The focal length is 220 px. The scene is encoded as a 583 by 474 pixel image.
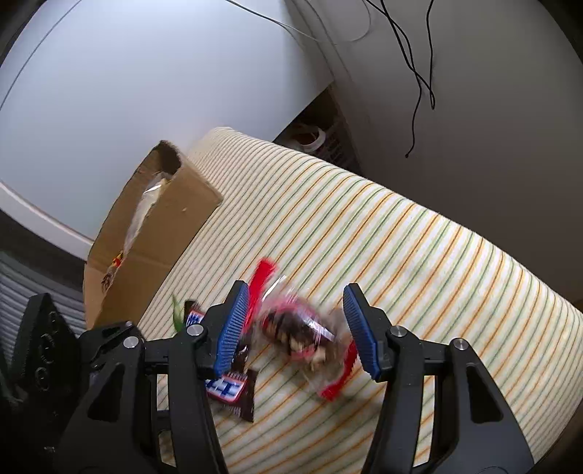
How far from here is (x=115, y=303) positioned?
7.20 inches

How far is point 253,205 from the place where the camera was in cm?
20.6

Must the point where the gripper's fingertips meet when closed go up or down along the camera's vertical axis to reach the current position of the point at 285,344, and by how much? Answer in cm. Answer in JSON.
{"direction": "down", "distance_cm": 2.2}

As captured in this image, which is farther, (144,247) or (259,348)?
(144,247)

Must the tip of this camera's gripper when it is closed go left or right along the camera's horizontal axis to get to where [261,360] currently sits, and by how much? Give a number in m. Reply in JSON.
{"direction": "left", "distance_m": 0.023}

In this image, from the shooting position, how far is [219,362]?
0.065m

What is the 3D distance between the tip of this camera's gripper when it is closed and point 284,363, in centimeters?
5.2

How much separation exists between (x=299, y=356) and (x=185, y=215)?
0.174m

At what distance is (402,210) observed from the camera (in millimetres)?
137

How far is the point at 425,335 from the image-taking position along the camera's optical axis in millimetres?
100

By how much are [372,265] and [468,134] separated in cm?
39.3

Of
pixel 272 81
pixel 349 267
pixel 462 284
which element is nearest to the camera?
pixel 462 284

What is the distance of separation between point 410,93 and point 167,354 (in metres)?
0.514

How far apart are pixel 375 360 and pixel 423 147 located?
20.57 inches

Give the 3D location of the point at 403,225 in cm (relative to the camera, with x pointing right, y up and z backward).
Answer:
(7.2, 0.3, -13.3)

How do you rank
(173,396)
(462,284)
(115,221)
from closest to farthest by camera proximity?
(173,396), (462,284), (115,221)

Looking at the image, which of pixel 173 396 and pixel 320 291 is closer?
pixel 173 396

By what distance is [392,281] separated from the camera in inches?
4.83

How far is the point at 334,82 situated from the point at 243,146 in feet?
1.242

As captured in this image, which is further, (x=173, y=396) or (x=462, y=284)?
(x=462, y=284)

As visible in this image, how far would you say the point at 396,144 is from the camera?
19.93 inches

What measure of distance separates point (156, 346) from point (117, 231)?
33.6 cm

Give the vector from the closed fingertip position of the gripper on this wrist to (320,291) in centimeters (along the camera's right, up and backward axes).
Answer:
(1.8, -0.3, -1.2)

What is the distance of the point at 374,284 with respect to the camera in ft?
0.417

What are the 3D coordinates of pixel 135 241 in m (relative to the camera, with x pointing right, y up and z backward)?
(-0.149, -0.011, -0.177)

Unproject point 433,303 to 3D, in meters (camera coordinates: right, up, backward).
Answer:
(0.081, -0.041, -0.105)

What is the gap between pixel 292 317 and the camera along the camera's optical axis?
4.33 inches
